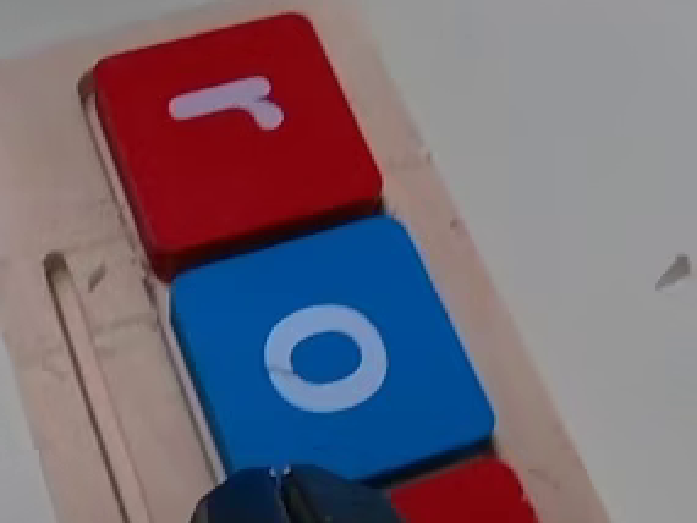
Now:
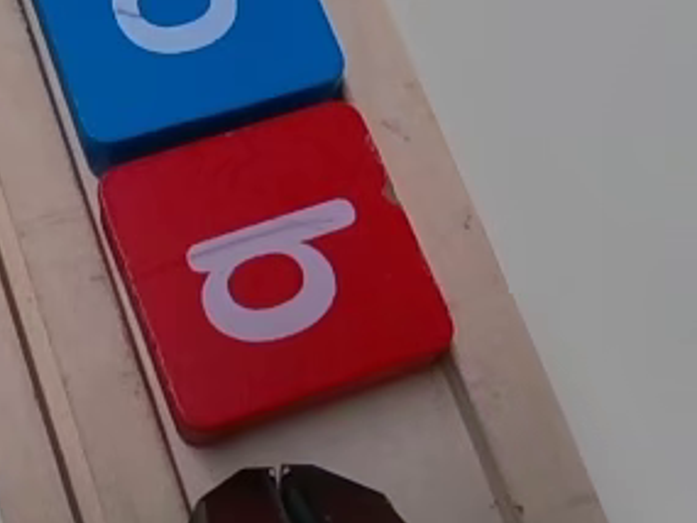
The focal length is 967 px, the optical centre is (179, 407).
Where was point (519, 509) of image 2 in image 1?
out of view
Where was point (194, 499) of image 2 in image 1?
out of view
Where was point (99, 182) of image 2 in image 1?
out of view
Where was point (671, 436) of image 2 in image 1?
out of view
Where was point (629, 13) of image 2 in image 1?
out of view
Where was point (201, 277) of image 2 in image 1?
out of view
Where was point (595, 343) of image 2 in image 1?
out of view
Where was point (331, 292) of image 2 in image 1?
out of view
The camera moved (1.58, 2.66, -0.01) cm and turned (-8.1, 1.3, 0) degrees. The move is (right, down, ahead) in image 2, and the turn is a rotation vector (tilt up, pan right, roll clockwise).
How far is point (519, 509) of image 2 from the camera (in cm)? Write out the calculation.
In image 1: out of view, so can't triangulate
Depth by eye ≈ 11.4 cm
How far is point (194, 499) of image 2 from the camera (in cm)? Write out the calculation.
In image 1: out of view, so can't triangulate
Depth by eye ≈ 11.2 cm
